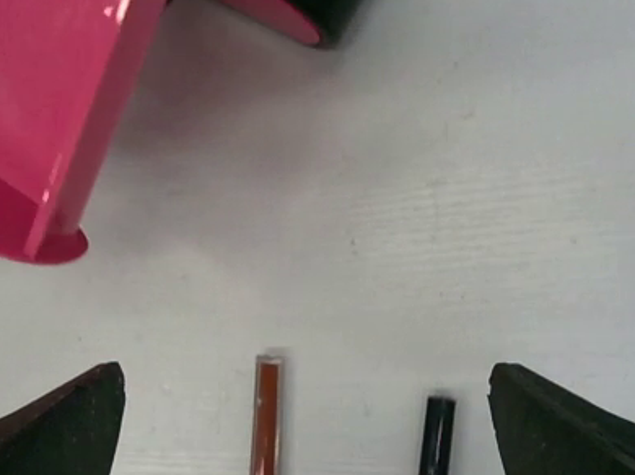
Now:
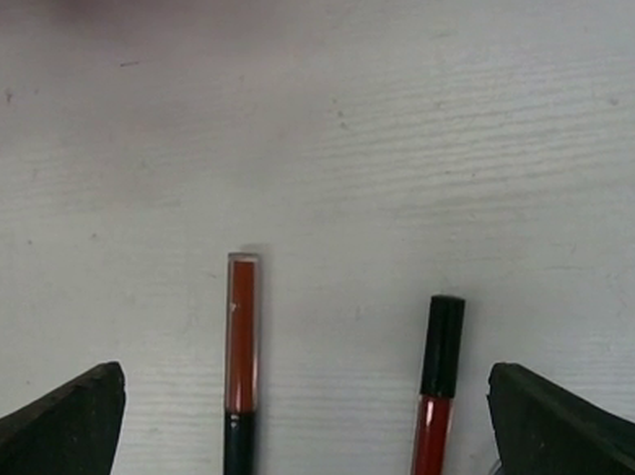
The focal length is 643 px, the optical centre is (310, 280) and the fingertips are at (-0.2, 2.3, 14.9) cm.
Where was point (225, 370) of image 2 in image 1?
[250, 455]
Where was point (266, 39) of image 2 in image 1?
[291, 180]
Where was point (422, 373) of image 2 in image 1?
[420, 462]
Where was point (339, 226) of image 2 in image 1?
[350, 336]
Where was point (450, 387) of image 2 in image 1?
out of view
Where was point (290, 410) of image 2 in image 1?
out of view
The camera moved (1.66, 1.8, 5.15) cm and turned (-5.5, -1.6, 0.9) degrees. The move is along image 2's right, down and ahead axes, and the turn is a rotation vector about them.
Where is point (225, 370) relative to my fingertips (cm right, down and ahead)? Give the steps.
Same point in image 1: (250, 455)
Lens distortion: small
Corrected for the turn = (250, 455) rotated by (5.5, 1.6, -0.9) degrees = (271, 391)
Parallax in x = 271 - 225 = 46 px
Pixels from centre = 271 - 310 = -39 px
Depth = (focal length * move right - pixels from centre * move ahead) / parallax = (643 * 1.66 - (-39) * 5.15) / 46 = (1067.38 - (-200.85)) / 46 = 1268.23 / 46 = 27.6 cm
Right of the camera = (x - centre x) * depth / focal length = (225 - 310) * 27.6 / 643 = -3.6 cm
Down from the camera = (y - centre y) * depth / focal length = (370 - 280) * 27.6 / 643 = 3.9 cm
Offset = (right, down, depth) - fingertips = (-3.6, 3.9, 27.6) - (-0.2, 2.3, 14.9) = (-3.4, 1.6, 12.7) cm
Between the fingers? no
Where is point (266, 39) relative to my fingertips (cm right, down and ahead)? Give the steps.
Same point in image 1: (291, 180)
Lens distortion: small
Corrected for the turn = (291, 180) rotated by (5.5, 1.6, -0.9) degrees = (307, 116)
Parallax in y = 116 - 39 = 77 px
Pixels from centre = 116 - 280 = -164 px
Depth = (focal length * move down - pixels from centre * move ahead) / parallax = (643 * 1.8 - (-164) * 5.15) / 77 = (1157.4 - (-844.6)) / 77 = 2002 / 77 = 26.0 cm
Right of the camera = (x - centre x) * depth / focal length = (266 - 310) * 26.0 / 643 = -1.8 cm
Down from the camera = (y - centre y) * depth / focal length = (39 - 280) * 26.0 / 643 = -9.7 cm
Offset = (right, down, depth) - fingertips = (-1.8, -9.7, 26.0) - (-0.2, 2.3, 14.9) = (-1.6, -12.0, 11.1) cm
Between the fingers? no
